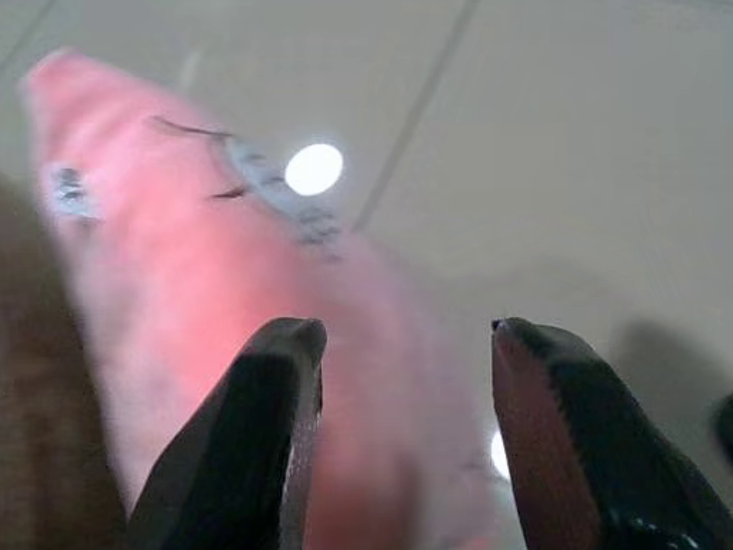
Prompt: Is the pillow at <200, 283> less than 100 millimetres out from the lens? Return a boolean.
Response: False

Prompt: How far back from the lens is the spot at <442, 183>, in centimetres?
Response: Its depth is about 56.6 centimetres.

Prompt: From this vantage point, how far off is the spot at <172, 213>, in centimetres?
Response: The spot at <172, 213> sits about 20.4 centimetres away.

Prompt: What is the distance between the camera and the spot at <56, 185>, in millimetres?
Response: Estimated at 220 millimetres.

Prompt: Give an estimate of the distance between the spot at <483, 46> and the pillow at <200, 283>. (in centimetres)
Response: About 52.3 centimetres apart.

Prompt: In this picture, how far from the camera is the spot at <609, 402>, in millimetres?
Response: Around 69 millimetres.

